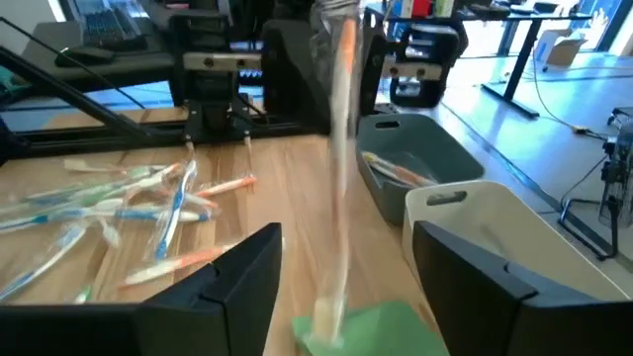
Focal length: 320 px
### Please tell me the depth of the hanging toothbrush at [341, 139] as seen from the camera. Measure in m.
0.145 meters

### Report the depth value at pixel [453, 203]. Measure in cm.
40.9 centimeters

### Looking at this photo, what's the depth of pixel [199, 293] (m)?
0.060 meters

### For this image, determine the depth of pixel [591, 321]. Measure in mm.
43 millimeters

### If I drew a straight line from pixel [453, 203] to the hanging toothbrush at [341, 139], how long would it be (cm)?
31.3 centimeters

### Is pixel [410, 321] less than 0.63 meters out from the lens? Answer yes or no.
Yes

